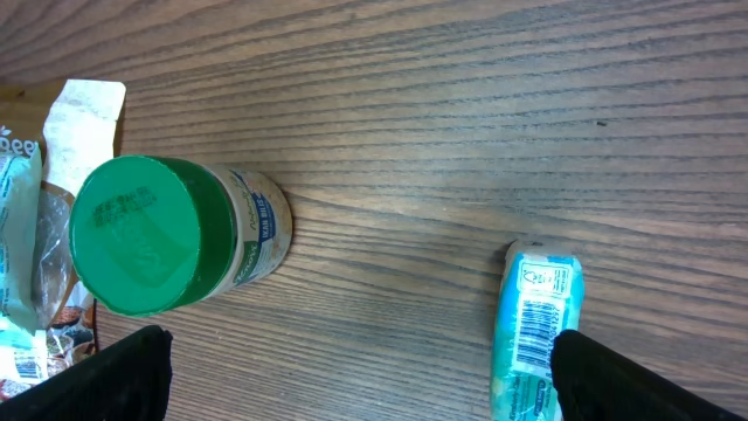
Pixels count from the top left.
Query: Suppose the teal packet at pixel column 541, row 296 is pushed on its left side, camera view. Does it slide toward the smooth green plastic lid?
Result: No.
Query: Looking from the bottom of the picture upward, is the smooth green plastic lid seen later than the teal packet at pixel column 541, row 296?
Result: Yes.
Query: Would panning the wrist camera slightly left bring the smooth green plastic lid nearer the image centre?
Result: Yes.
Query: If objects in the photo were listed from top to bottom, which of the smooth green plastic lid or the teal packet at pixel column 541, row 296 would come earlier?
Result: The smooth green plastic lid.
Query: Which side of the teal packet at pixel column 541, row 296 would you tap to send it away from the middle of the picture, right or left?
Result: Left.
